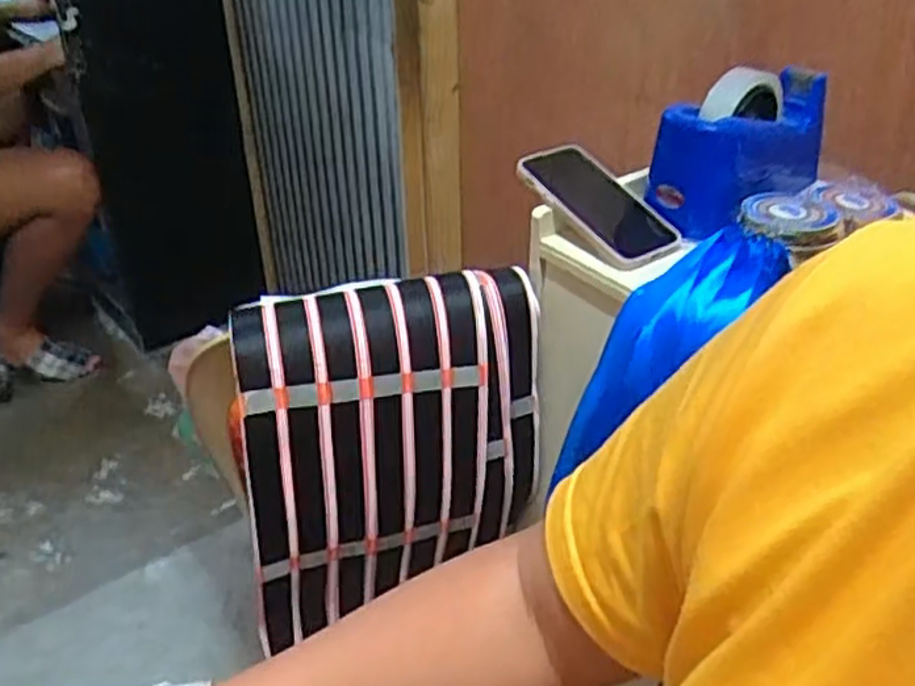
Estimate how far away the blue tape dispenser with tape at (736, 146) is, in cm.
76.9
